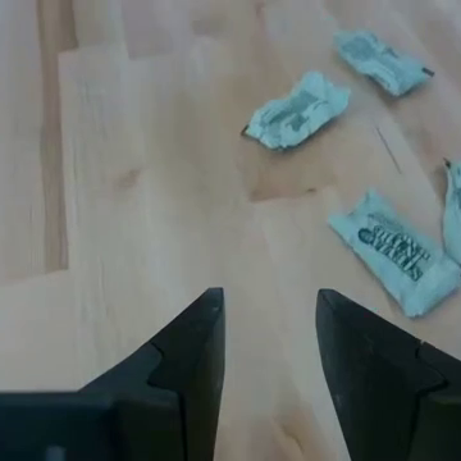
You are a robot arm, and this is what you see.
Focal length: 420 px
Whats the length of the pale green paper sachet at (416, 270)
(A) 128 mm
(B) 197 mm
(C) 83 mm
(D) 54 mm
(D)
